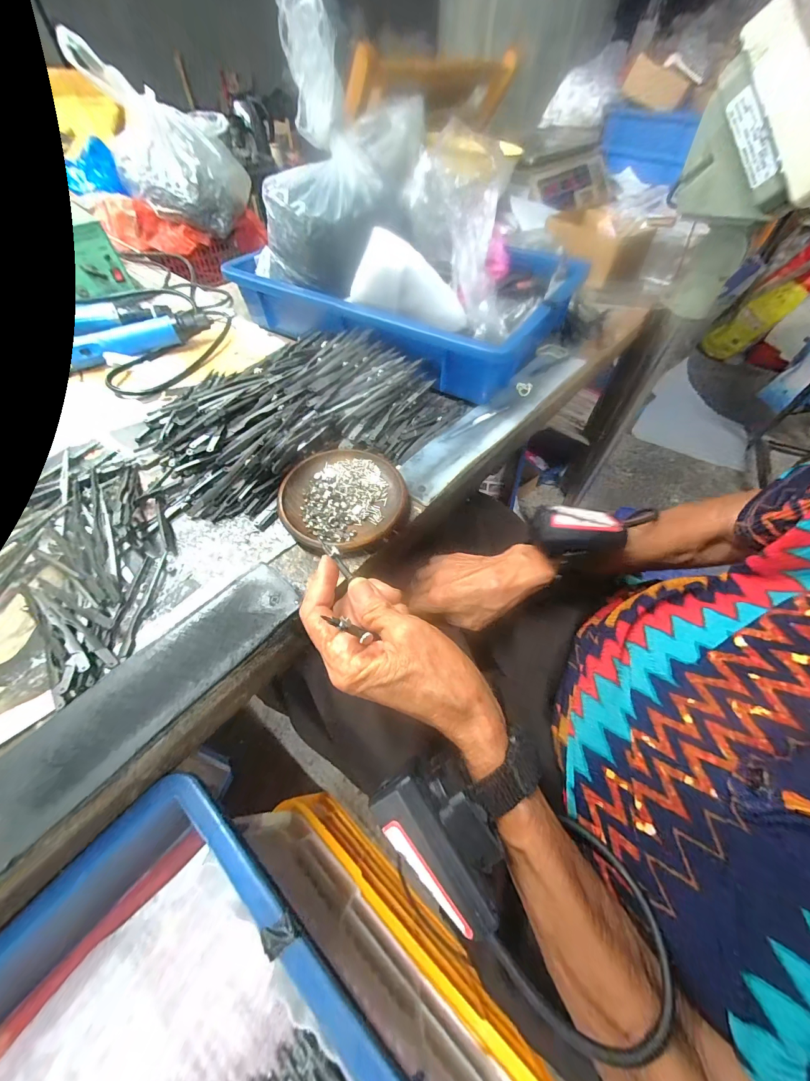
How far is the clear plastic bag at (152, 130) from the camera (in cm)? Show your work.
Opposite edges: (62, 51), (250, 179)
Physical size ≈ 43.9 cm
Size in pixels = √((250 - 62)² + (179 - 51)²) = 227 px
Focal length ≈ 360 px
Depth = focal length × physical size / size in pixels = 360 × 43.9 / 227 = 69.6 cm
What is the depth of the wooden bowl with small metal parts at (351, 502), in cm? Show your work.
Opposite edges: (276, 501), (411, 501)
Physical size ≈ 12.7 cm
Size in pixels = 411 - 276 = 135 px
Depth = focal length × physical size / size in pixels = 360 × 12.7 / 135 = 33.9 cm
